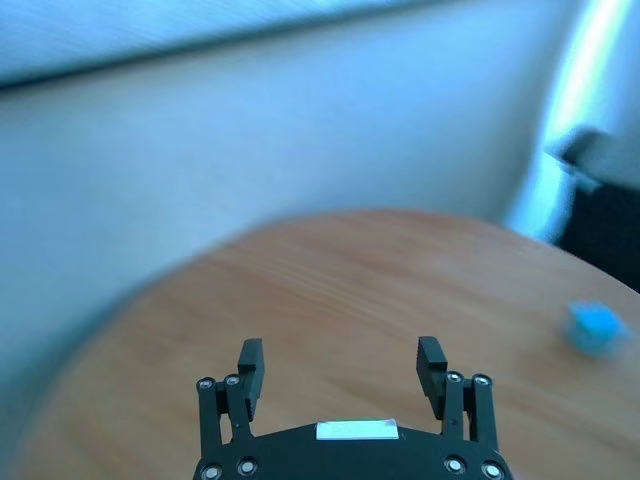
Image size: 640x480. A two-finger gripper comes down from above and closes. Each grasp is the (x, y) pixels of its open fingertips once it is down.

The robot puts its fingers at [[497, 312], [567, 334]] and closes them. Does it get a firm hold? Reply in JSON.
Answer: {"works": false, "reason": "finger_hits_object"}

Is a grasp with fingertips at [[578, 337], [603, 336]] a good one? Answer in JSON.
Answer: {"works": false, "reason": "too_narrow"}

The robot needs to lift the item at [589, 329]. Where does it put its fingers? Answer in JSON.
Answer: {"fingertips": [[553, 325], [632, 348]]}

